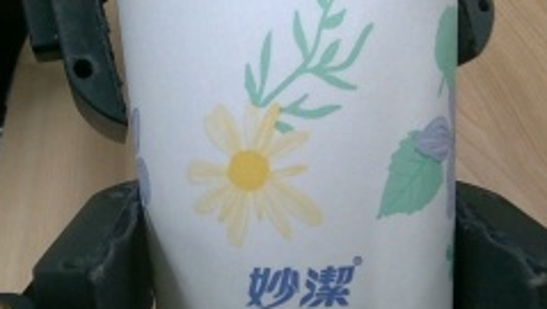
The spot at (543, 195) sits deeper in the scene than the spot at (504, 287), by 14.3 cm.
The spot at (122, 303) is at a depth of 7.1 cm.
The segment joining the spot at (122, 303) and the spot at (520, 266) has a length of 5.6 cm.
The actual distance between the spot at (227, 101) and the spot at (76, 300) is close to 3.3 cm.
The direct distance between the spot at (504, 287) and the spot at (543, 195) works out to 16.4 cm.
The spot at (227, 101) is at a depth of 6.9 cm.
